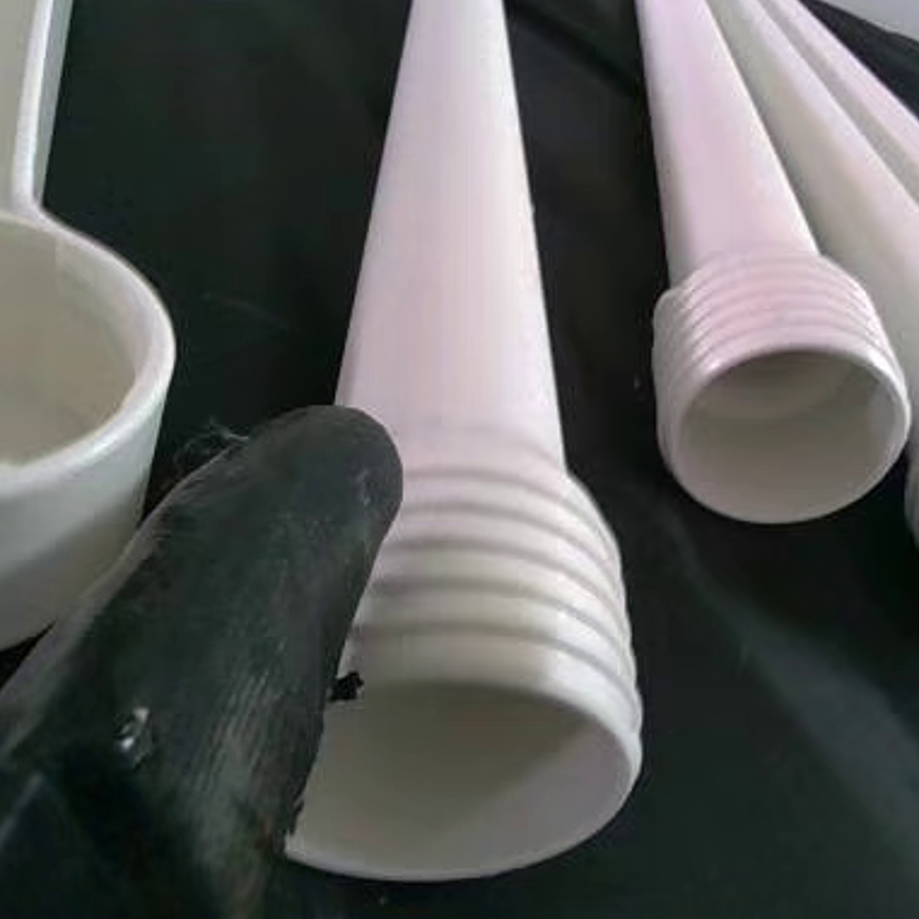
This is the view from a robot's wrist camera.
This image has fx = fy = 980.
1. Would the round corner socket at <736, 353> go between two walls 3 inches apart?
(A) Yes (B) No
A
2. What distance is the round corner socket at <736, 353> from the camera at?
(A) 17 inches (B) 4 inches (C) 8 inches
C
